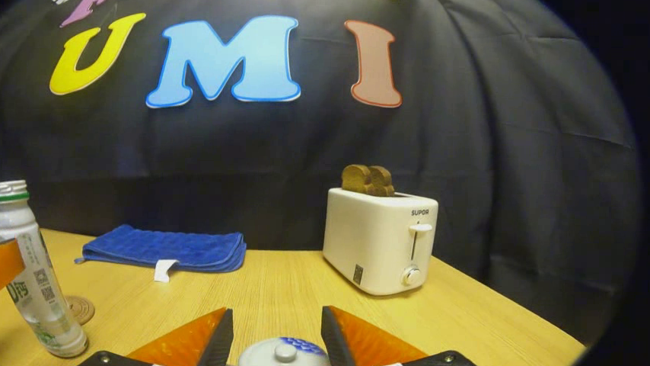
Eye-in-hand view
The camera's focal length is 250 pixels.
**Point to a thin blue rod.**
Not visible.

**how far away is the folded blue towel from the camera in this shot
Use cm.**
About 38.0 cm.

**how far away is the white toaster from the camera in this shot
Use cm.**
About 32.7 cm.

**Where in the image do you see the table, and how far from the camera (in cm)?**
x=270, y=292, 32.8 cm

